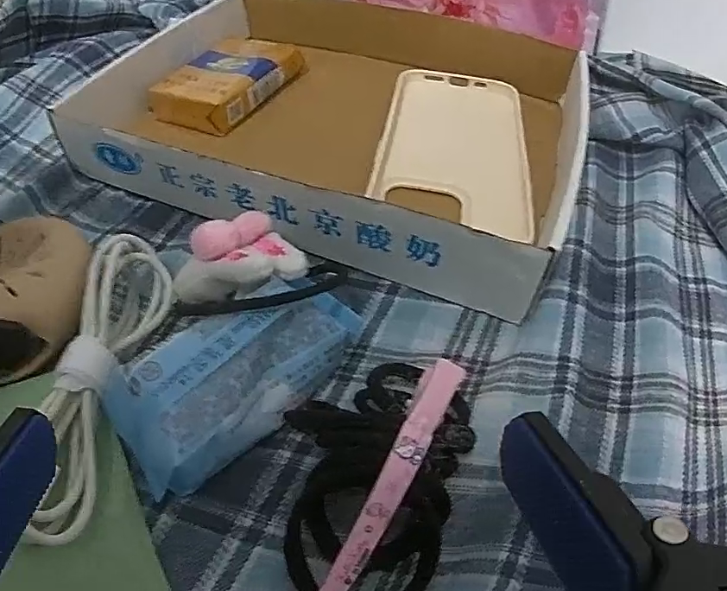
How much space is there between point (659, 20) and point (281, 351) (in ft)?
1.270

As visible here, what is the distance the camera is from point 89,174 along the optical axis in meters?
0.243

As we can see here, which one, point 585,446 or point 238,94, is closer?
point 585,446

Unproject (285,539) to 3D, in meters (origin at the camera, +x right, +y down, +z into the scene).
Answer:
(-0.019, 0.067, 0.133)

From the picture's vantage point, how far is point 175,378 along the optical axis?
0.135 m

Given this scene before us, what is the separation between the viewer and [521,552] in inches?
5.26

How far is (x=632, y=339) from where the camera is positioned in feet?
0.605

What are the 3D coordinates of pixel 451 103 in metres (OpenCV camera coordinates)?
(0.052, -0.106, 0.284)

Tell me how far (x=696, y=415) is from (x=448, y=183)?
0.483 feet

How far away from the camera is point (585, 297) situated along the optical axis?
197 mm

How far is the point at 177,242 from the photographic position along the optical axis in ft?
0.713

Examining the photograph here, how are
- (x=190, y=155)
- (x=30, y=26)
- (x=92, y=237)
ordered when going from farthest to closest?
(x=30, y=26) > (x=92, y=237) > (x=190, y=155)

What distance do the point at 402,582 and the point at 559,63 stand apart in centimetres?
27.6

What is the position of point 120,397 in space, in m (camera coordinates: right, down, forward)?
(-0.068, 0.030, 0.138)

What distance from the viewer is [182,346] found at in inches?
5.53

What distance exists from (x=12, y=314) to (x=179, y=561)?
3.90 inches

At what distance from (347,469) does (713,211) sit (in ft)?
0.712

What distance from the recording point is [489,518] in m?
0.141

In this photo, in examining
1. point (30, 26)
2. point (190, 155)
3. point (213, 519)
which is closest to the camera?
point (213, 519)

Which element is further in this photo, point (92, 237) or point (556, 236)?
point (92, 237)

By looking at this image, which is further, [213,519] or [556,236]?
[556,236]

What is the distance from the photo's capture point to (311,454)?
0.155m

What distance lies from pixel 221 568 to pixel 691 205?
263 mm
